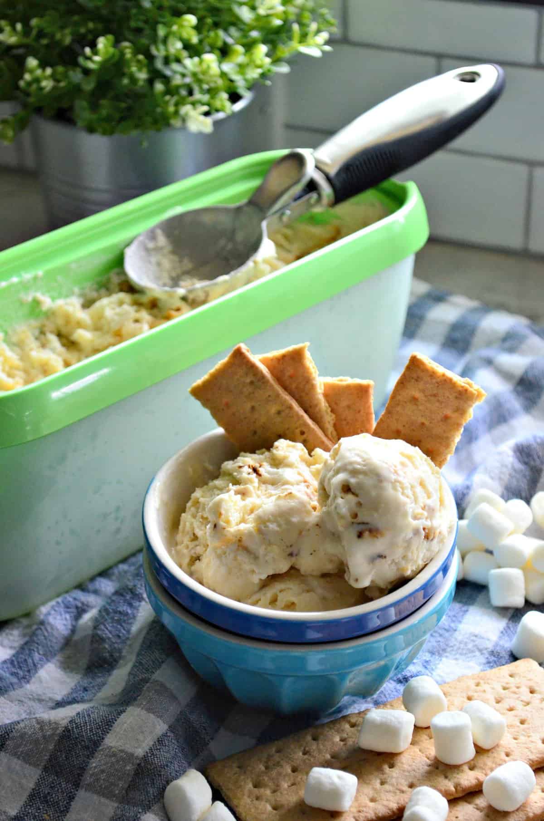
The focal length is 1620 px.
From the viewpoint of this photo, the spot at [103, 277] is 0.759 m away.
The actual distance between the galvanized metal planter located at [143, 156] and the scoop of ice cream located at [256, 523] is close to 0.305 m.
From the camera's viewpoint, the closer of the scoop of ice cream located at [256, 523] and the galvanized metal planter is the scoop of ice cream.
Of the spot at [445, 51] and the white bowl with blue rim located at [251, 615], the one farther from the camera is the spot at [445, 51].
The camera's distance to the spot at [98, 614] comes out to 0.685 m.
Going straight from the blue ceramic bowl located at [297, 662] to the white bowl with blue rim located at [251, 615] covers 0.024 m.
The depth of the blue ceramic bowl located at [297, 662] is 0.582 m.
